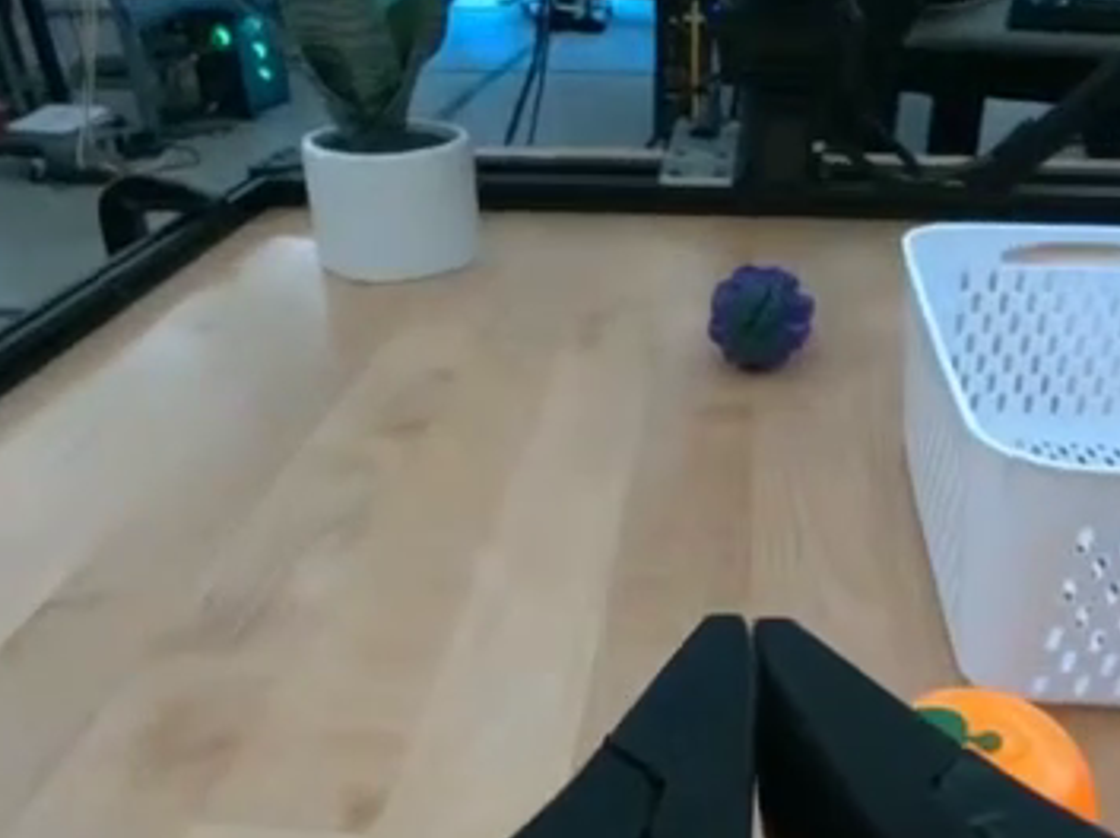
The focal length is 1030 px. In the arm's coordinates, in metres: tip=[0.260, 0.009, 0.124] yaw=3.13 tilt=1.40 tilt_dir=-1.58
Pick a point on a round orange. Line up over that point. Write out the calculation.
Round orange: pixel (985, 718)
Spot straight below the gripper: below the picture
Error right in the picture ≈ 0.063 m
Error up in the picture ≈ 0.094 m
Picture right, in the arm's axes = (cos(yaw), sin(yaw)) = (cos(3.13), sin(3.13)) = (-1.000, 0.012)
Picture up, in the arm's axes = (-sin(yaw), cos(yaw)) = (-0.012, -1.000)
Move = error right * picture right + error up * picture up = 0.063 * (-1.000, 0.012) + 0.094 * (-0.012, -1.000) = (-0.064, -0.093) m
Goal = tip + move = (0.260, 0.009) + (-0.064, -0.093) = (0.196, -0.084) m
Length of the move = sqrt((-0.064)^2 + (-0.093)^2) = 0.113 m
Lined up before moving (within 0.02 m)? 0.113 >= 0.02, so no
